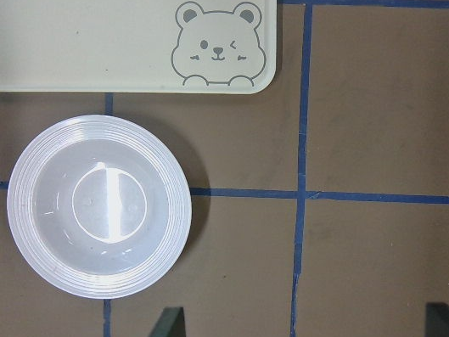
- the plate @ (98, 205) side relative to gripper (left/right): left
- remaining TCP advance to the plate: 13.2 inches
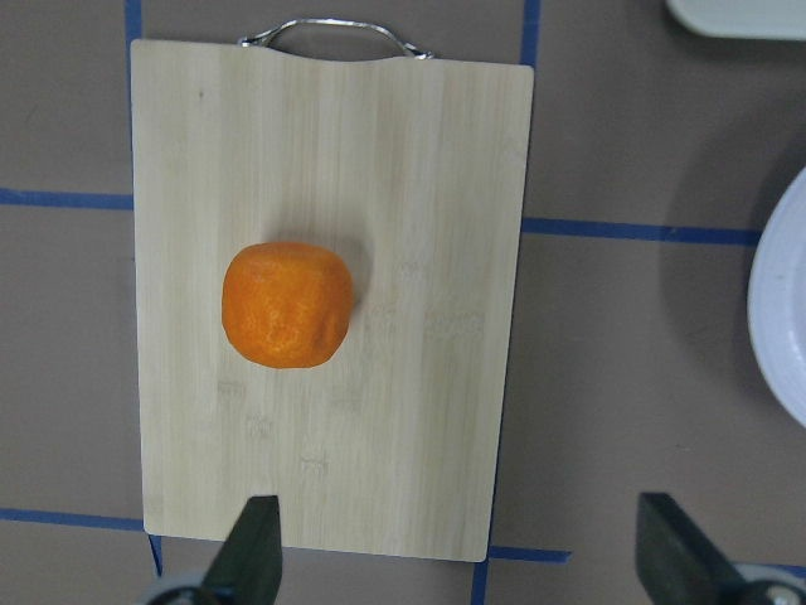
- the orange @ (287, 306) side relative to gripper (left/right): left
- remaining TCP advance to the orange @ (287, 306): 6.1 inches
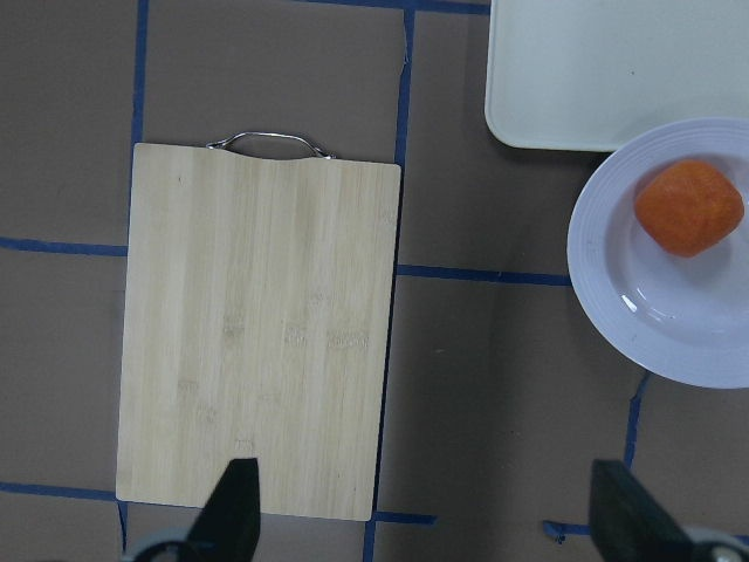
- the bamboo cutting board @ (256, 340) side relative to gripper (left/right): left
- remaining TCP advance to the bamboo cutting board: 13.4 inches
